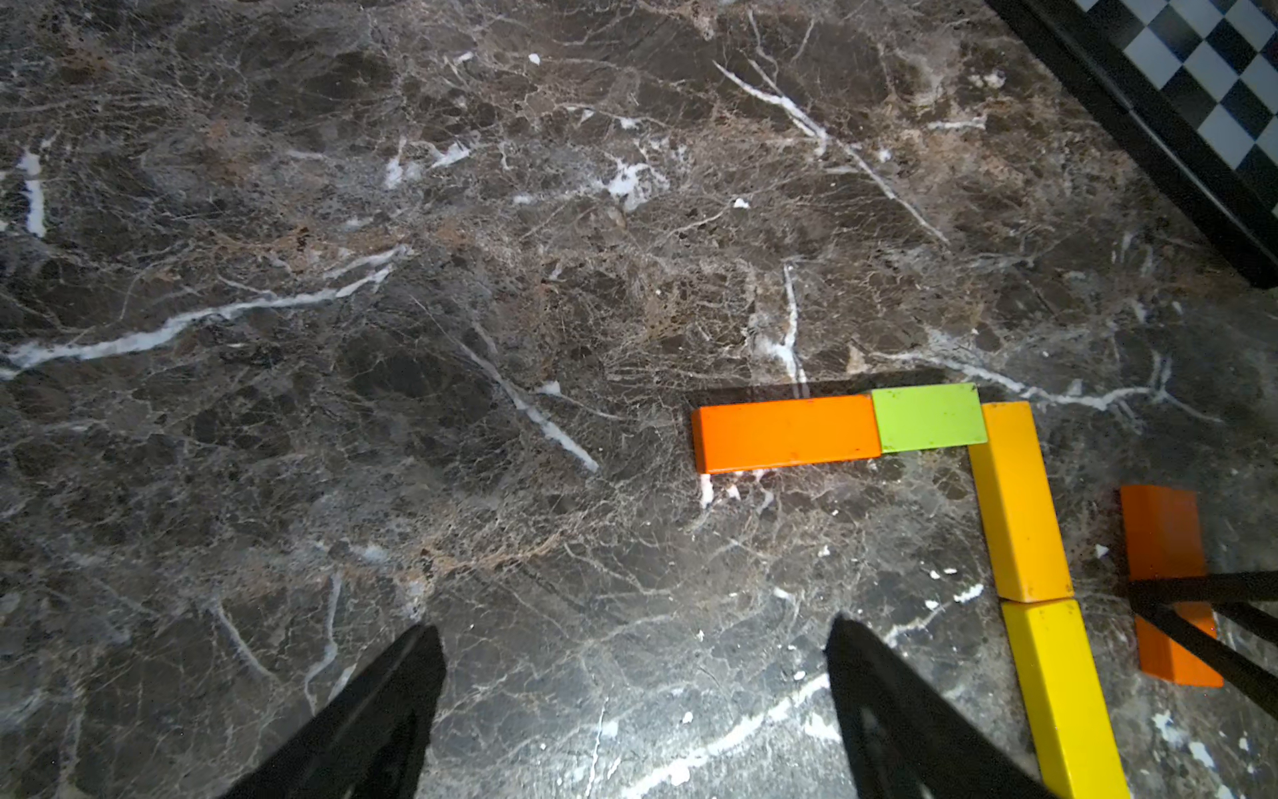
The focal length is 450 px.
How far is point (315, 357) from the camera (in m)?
0.200
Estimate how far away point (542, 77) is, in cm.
24.5
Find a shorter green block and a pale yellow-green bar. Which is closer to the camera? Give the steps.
Shorter green block: at (929, 417), depth ≈ 22.3 cm
Pale yellow-green bar: at (1080, 767), depth ≈ 20.1 cm
Depths: 20.1 < 22.3
Answer: pale yellow-green bar
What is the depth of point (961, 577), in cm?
22.5
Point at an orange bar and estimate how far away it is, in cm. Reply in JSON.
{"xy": [747, 437], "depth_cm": 20.8}
